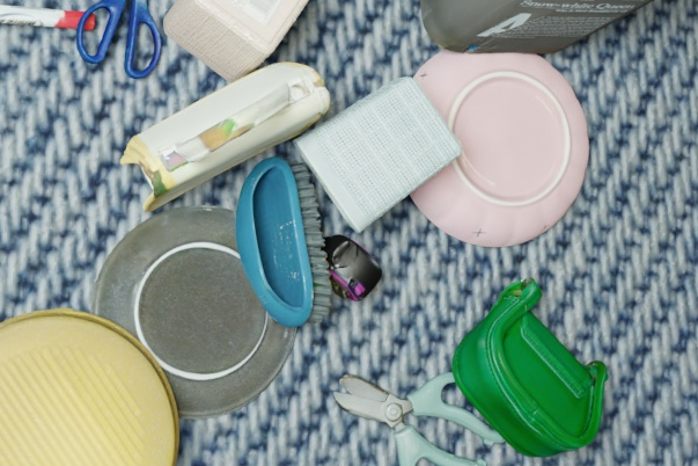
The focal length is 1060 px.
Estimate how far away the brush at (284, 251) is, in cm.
88.0
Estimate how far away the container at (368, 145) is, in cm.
89.4
